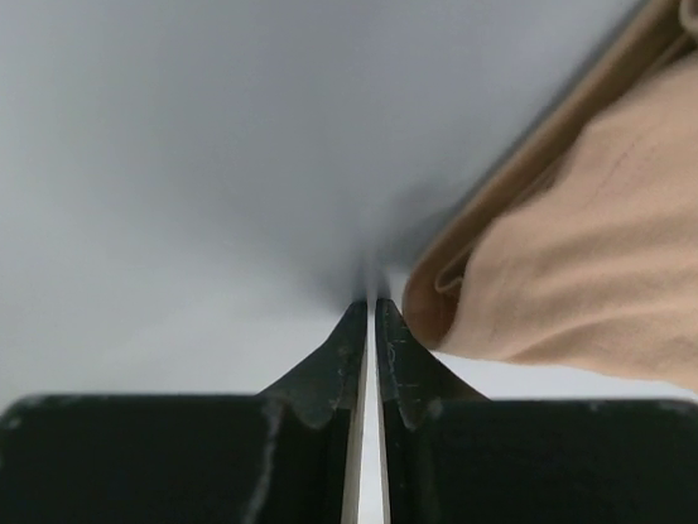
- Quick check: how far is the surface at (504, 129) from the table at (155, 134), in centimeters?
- about 7.4 centimeters
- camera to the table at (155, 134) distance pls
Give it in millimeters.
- about 103 millimeters
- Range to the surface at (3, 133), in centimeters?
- about 10.2 centimeters
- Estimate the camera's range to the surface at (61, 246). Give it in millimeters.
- about 126 millimeters
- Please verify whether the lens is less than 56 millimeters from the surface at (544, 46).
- no
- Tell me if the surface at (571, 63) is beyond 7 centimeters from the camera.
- yes
